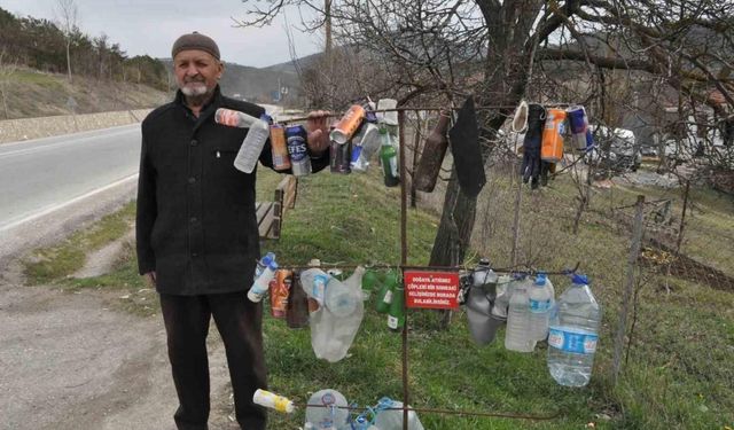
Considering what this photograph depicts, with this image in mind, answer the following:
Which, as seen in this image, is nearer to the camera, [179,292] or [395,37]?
[179,292]

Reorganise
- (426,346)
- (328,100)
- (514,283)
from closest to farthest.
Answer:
(514,283), (426,346), (328,100)

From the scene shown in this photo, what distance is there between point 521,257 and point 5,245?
6.05m

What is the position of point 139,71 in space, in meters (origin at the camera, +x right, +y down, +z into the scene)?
(-24.65, -15.52, 61.69)

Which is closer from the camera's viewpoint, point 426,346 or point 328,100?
point 426,346

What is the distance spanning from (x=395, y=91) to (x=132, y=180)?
792cm

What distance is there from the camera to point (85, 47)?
5188cm

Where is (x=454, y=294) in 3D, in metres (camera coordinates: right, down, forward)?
(0.39, 0.35, 2.53)

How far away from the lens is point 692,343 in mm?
5832

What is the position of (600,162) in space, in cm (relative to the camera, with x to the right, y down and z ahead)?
(191, -43, 467)

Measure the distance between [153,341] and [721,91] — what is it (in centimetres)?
486

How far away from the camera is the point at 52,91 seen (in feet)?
133

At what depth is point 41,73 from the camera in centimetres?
4675

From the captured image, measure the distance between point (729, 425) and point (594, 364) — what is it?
0.95 meters

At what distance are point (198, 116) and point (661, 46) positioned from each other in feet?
11.8

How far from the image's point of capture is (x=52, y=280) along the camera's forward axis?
6242mm

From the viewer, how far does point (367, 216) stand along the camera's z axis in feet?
31.4

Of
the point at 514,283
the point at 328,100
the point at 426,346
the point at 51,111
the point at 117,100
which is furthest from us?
the point at 117,100

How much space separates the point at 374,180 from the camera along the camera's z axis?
1456 cm

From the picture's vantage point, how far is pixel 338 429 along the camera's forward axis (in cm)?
290

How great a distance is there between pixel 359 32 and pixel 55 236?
4.75 meters

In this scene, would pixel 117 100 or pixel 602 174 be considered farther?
pixel 117 100

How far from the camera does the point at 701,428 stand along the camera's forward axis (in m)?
3.73
